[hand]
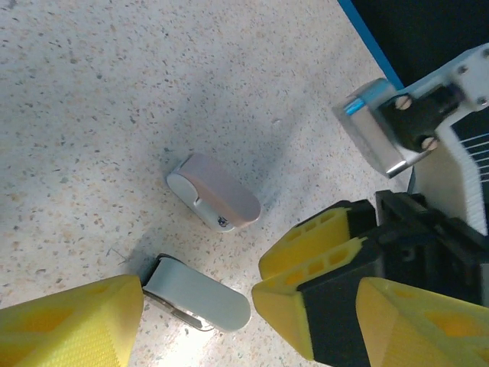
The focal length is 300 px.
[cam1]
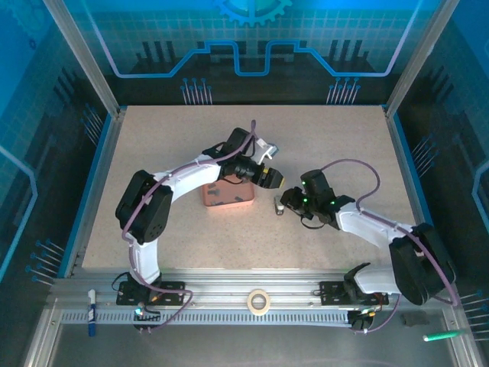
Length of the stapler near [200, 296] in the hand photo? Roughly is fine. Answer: 6 centimetres
